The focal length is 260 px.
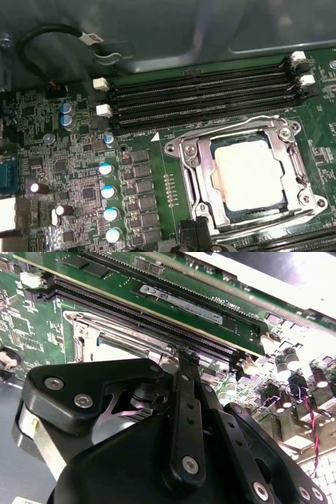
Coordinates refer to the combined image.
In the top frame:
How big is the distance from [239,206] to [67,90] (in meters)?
0.15

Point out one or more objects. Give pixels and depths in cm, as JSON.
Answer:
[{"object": "green motherboard", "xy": [74, 164], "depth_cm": 17.9}]

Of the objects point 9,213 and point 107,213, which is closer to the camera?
point 9,213

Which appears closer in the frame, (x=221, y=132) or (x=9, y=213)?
(x=9, y=213)

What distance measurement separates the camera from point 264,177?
171 millimetres

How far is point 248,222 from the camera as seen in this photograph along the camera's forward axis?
0.535 feet

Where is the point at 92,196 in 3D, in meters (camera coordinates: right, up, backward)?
(-0.049, -0.046, -0.172)

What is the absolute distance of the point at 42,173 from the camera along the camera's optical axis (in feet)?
0.58

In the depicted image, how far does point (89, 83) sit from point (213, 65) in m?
0.10

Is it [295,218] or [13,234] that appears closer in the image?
[13,234]

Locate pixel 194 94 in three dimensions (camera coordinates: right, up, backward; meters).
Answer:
(0.020, 0.023, -0.195)

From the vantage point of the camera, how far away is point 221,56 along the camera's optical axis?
202mm

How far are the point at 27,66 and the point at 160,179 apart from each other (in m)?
0.11

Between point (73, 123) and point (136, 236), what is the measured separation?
3.45 inches

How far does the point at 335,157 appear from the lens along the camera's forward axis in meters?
0.18

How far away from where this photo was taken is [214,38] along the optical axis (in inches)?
7.16

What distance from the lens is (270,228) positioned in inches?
6.54

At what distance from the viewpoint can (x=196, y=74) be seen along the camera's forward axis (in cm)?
20.0
